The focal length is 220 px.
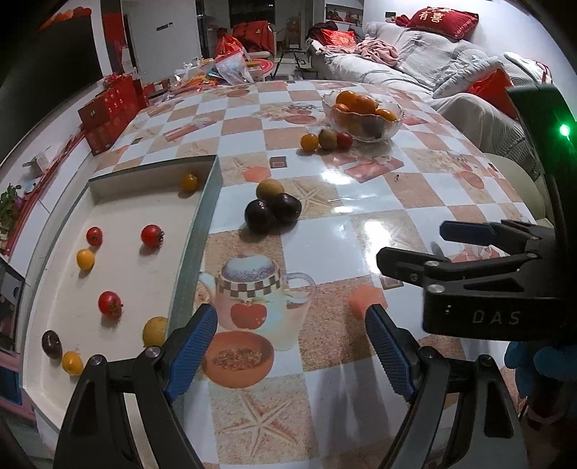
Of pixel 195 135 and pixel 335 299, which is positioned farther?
pixel 195 135

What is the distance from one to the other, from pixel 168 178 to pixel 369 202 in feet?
0.739

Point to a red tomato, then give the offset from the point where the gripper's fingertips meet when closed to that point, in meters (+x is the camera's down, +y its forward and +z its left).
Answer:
(344,140), offset (-0.174, 0.131, -0.071)

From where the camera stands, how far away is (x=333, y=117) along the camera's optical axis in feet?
0.884

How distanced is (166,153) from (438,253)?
0.379 m

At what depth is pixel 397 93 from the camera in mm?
447

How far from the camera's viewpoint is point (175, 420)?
4.4 centimetres

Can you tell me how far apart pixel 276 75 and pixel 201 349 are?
10.657 feet

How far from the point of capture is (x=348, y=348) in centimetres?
13.9

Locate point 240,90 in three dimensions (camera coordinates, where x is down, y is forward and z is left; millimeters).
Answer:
(-364, 414, 117)

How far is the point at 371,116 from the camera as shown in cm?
23.2

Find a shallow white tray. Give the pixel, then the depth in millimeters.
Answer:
[213, 188], 198 millimeters

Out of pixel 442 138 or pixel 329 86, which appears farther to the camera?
pixel 329 86

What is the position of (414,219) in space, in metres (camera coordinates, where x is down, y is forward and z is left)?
(-0.028, 0.203, -0.128)

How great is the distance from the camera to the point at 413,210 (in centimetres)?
21.0

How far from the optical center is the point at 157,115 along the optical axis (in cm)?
37.9

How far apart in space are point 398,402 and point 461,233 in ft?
0.483

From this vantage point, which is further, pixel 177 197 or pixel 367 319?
pixel 177 197

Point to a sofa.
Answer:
(451,72)

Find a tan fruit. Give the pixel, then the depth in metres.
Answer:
(269,189), 0.195 metres

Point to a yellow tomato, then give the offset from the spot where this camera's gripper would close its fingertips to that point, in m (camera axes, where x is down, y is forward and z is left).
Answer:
(309, 141), offset (-0.166, 0.125, -0.024)

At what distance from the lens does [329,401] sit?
119 mm
